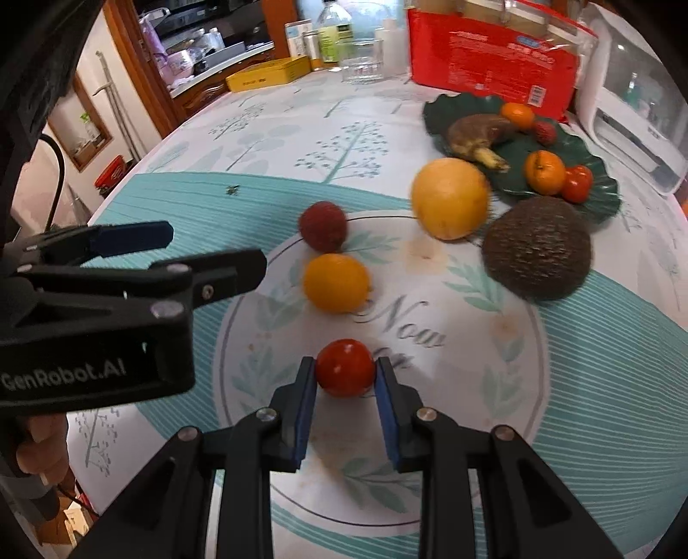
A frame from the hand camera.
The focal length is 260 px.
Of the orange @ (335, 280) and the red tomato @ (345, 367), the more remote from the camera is the orange.
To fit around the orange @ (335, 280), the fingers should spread 35 mm.
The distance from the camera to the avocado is 105 mm.
